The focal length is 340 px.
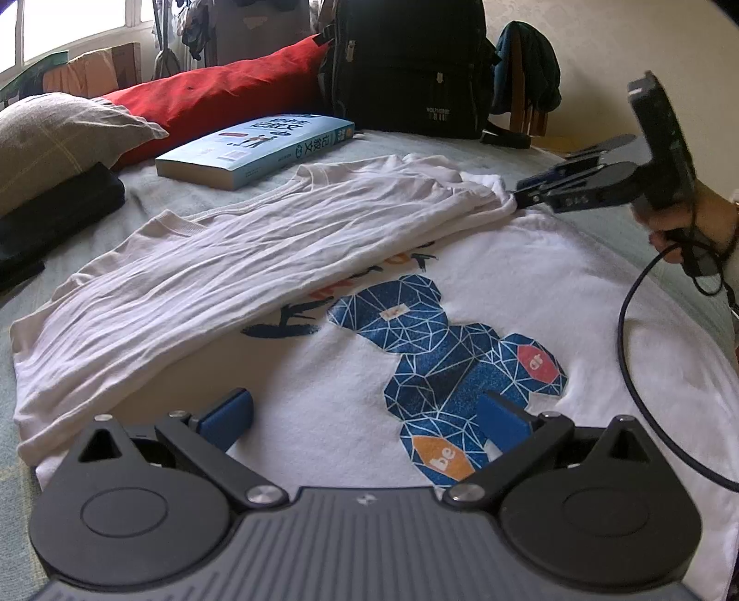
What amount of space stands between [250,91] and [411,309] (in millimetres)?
615

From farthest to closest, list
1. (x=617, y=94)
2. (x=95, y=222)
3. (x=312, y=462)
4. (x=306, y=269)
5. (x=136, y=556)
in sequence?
(x=617, y=94)
(x=95, y=222)
(x=306, y=269)
(x=312, y=462)
(x=136, y=556)

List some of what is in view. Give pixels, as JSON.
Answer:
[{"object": "black cable", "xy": [621, 324]}]

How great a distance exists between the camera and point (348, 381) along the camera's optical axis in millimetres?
154

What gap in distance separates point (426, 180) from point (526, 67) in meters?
1.122

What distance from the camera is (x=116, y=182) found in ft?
1.037

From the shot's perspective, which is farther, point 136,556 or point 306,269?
point 306,269

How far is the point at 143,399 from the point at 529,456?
0.512 feet

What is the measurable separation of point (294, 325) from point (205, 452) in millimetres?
105

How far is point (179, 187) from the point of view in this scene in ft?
1.164

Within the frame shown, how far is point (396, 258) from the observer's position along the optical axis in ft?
0.743

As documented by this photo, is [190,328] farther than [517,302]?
No

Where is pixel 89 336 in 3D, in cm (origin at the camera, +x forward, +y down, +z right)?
(15.1, 1.4, -16.0)

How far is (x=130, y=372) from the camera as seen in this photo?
5.26 inches

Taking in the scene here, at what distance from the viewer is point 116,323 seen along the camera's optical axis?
0.529 feet

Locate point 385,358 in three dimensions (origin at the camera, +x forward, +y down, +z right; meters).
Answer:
(0.164, 0.022, 0.009)

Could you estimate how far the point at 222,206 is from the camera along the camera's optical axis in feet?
1.013

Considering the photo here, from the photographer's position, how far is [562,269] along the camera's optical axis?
23.3cm
